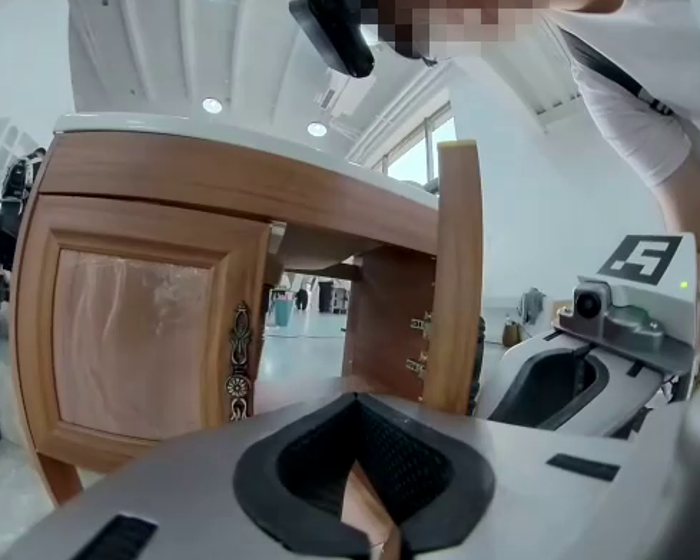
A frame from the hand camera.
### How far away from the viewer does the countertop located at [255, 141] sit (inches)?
8.2 inches

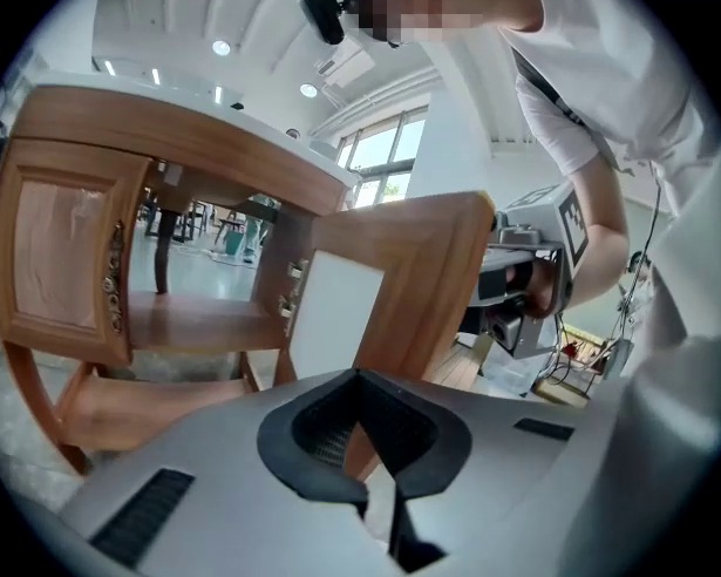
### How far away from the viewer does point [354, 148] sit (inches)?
193.4 inches

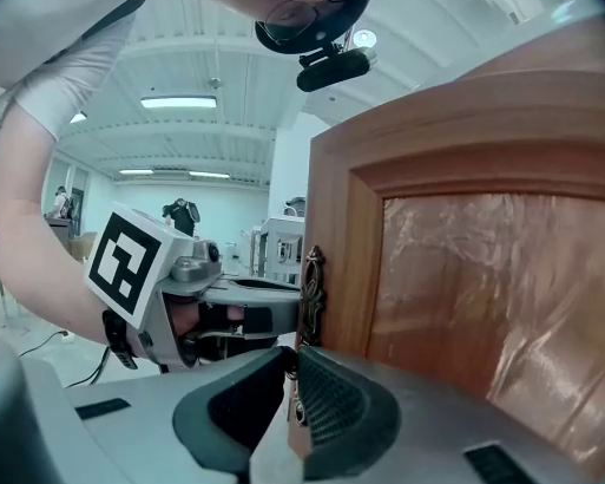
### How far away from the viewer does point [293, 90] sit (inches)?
83.7 inches

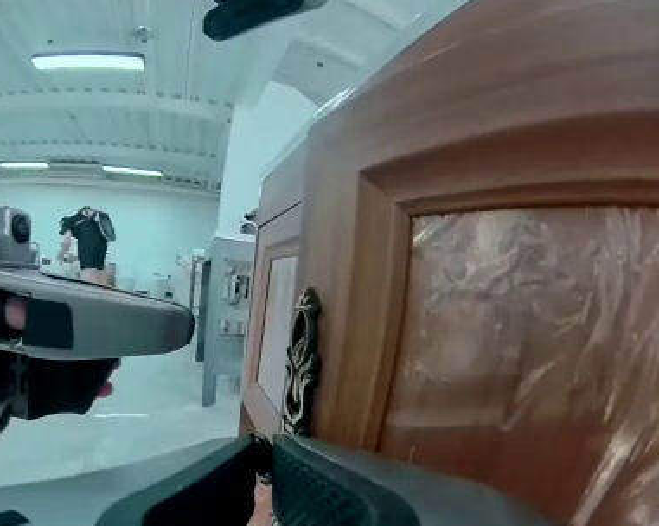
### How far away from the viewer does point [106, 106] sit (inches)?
102.2 inches

